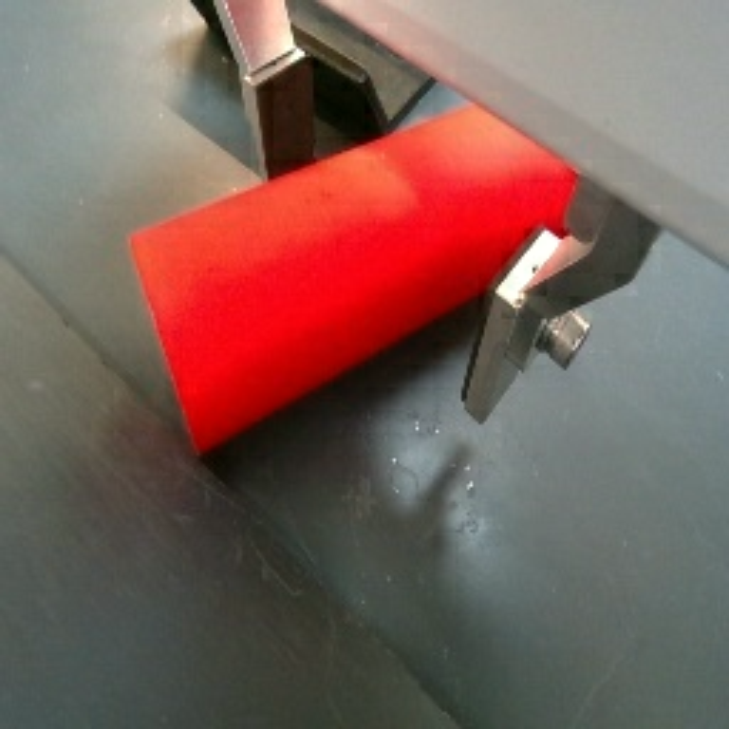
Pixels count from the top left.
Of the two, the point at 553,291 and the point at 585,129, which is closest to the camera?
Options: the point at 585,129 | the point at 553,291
the point at 585,129
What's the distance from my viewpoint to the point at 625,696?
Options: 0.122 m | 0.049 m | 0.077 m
0.122 m
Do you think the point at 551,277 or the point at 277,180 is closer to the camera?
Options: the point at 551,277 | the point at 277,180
the point at 551,277
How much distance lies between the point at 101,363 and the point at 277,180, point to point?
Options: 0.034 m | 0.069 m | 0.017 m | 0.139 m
0.069 m
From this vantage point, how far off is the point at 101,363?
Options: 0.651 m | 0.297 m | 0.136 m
0.136 m
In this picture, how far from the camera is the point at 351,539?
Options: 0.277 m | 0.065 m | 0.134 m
0.134 m
